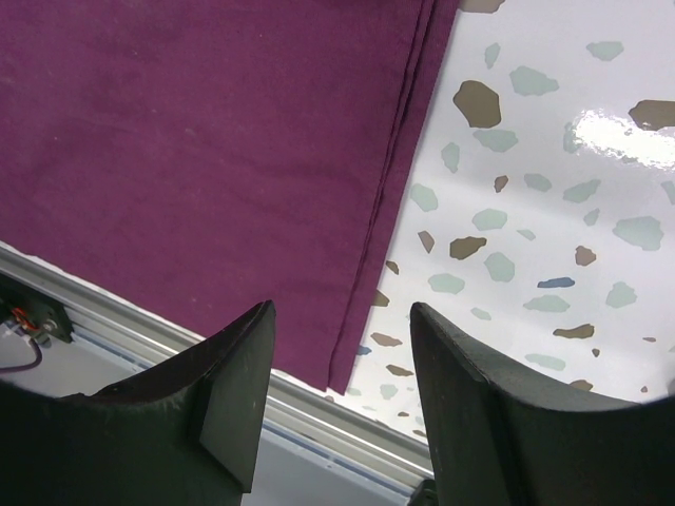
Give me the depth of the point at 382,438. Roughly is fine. Looks like 14 inches.
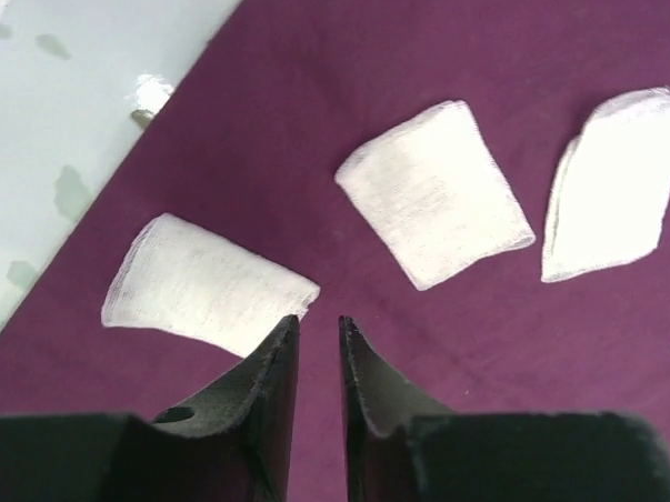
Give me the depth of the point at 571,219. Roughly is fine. Looks like 7 inches.
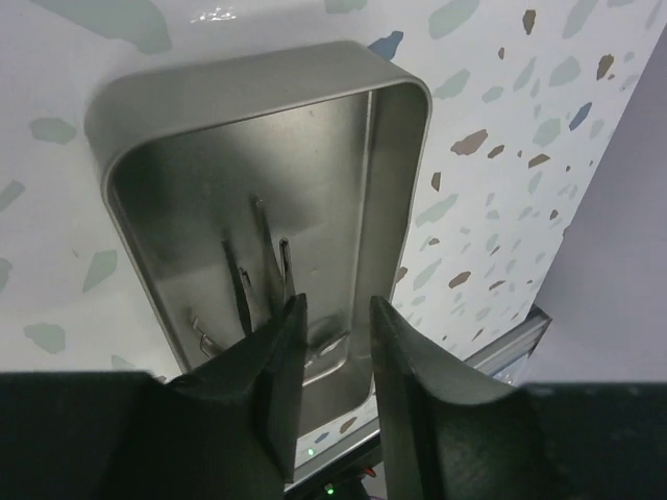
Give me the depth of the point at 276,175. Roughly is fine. Looks like 6 inches.
